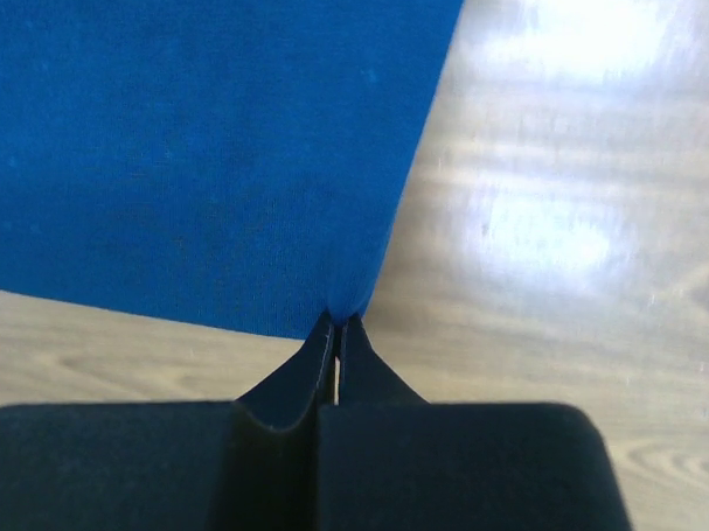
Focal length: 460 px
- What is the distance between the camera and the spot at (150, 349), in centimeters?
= 16.8
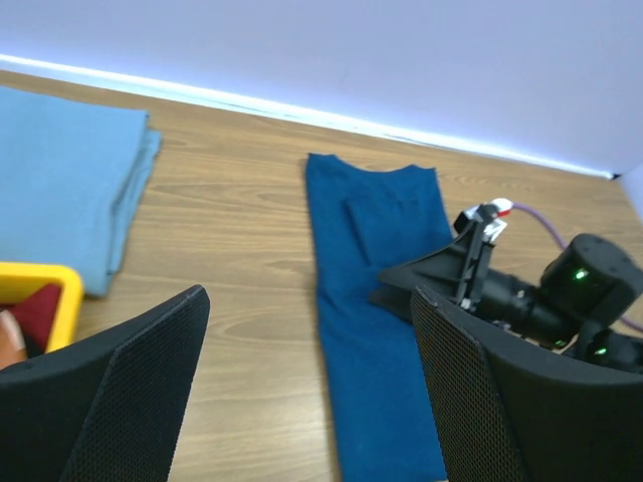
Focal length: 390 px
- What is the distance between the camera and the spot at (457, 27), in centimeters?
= 50.2
